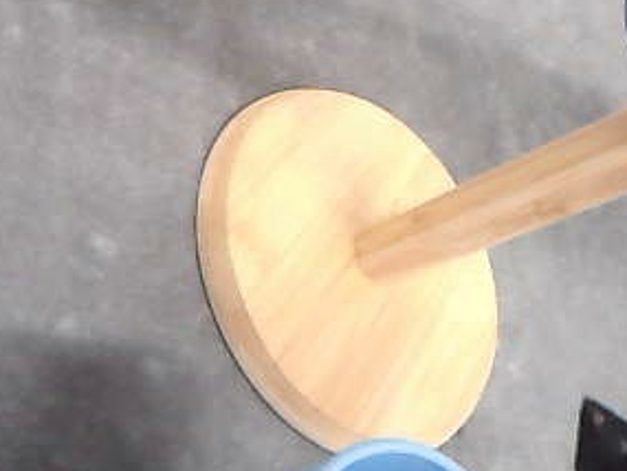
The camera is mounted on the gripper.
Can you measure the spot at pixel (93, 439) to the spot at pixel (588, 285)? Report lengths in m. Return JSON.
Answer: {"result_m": 0.297}
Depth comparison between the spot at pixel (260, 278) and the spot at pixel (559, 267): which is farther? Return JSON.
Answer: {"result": "spot at pixel (559, 267)"}
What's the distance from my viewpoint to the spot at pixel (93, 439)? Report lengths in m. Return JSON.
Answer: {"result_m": 0.304}
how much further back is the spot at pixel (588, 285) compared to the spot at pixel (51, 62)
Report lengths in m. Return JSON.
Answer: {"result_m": 0.174}
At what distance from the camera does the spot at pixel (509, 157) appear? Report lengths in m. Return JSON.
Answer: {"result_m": 0.508}
